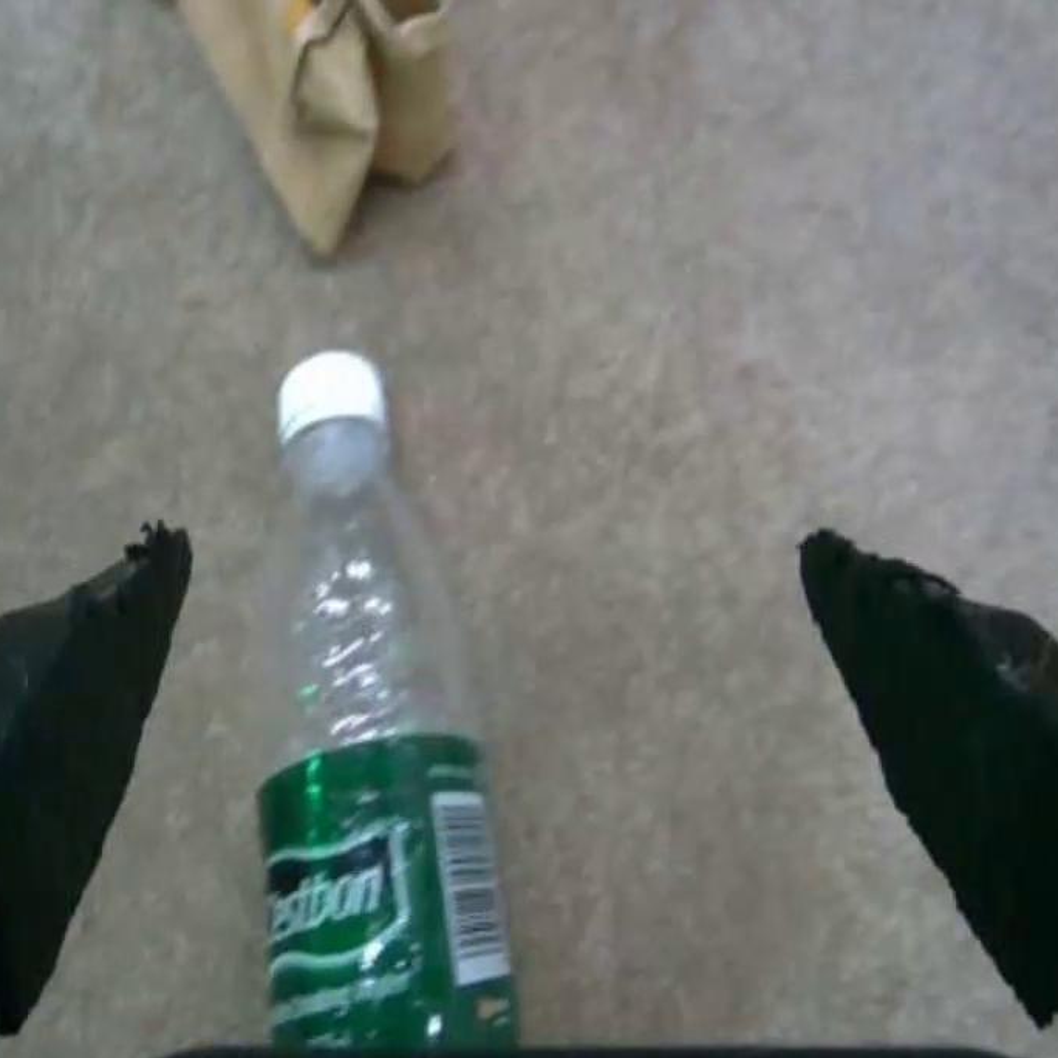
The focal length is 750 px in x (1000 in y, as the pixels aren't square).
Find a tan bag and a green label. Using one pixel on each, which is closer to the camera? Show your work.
Tan bag: pixel (336, 87), depth ≈ 23.7 cm
Green label: pixel (387, 938), depth ≈ 15.7 cm
Compare the depths: 15.7 < 23.7
Closer to the camera: green label
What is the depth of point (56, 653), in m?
0.087
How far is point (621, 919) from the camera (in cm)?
21.3
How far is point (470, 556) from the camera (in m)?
0.237
